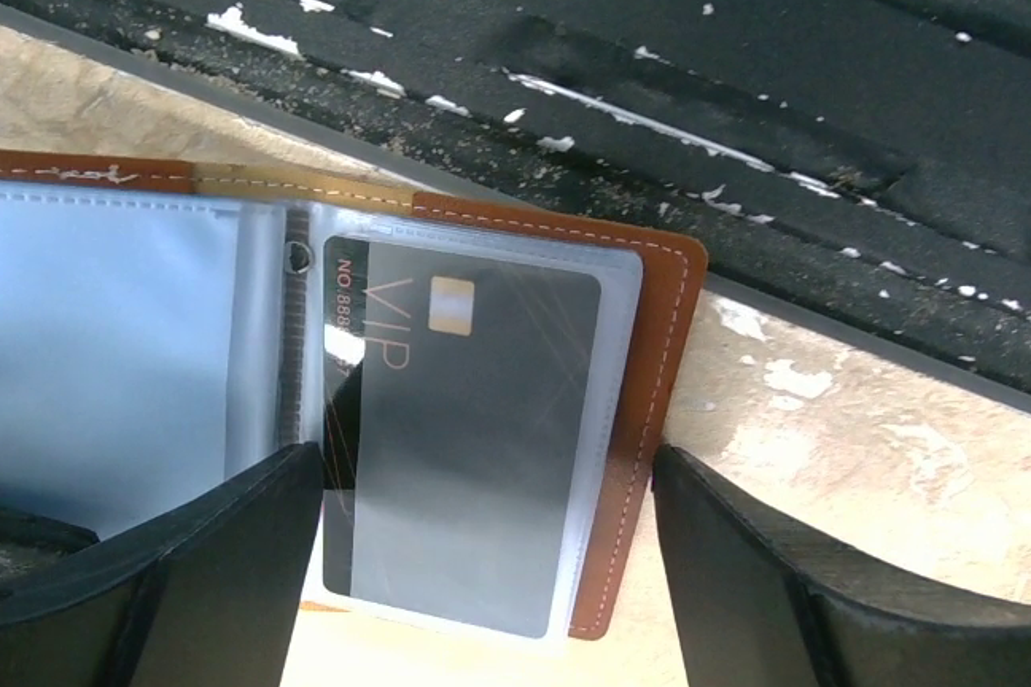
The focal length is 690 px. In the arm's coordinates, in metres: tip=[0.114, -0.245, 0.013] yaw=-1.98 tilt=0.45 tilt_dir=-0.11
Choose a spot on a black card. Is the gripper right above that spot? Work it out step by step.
Black card: at (459, 329)
Spot straight below the gripper: (486, 463)
Error right in the image: about -0.004 m
Error up in the image: about 0.034 m
Image right, in the arm's axes = (cos(yaw), sin(yaw)) = (cos(-1.98), sin(-1.98)) = (-0.398, -0.917)
Image up, in the arm's axes = (-sin(yaw), cos(yaw)) = (0.917, -0.398)
Move = error right * image right + error up * image up = -0.004 * (-0.398, -0.917) + 0.034 * (0.917, -0.398) = (0.033, -0.010) m
Target = tip + move = (0.114, -0.245) + (0.033, -0.010) = (0.147, -0.255) m
Distance to move = sqrt(0.033^2 + (-0.010)^2) = 0.034 m
Lined up (within 0.02 m)? 0.034 >= 0.02, so no
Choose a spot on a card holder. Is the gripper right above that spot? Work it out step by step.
Card holder: at (303, 201)
Spot straight below the gripper: (486, 463)
Error right in the image: about -0.034 m
Error up in the image: about 0.056 m
Image right, in the arm's axes = (cos(yaw), sin(yaw)) = (cos(-1.98), sin(-1.98)) = (-0.398, -0.917)
Image up, in the arm's axes = (-sin(yaw), cos(yaw)) = (0.917, -0.398)
Move = error right * image right + error up * image up = -0.034 * (-0.398, -0.917) + 0.056 * (0.917, -0.398) = (0.065, 0.009) m
Target = tip + move = (0.114, -0.245) + (0.065, 0.009) = (0.179, -0.236) m
Distance to move = sqrt(0.065^2 + 0.009^2) = 0.066 m
Lined up (within 0.02 m)? 0.066 >= 0.02, so no
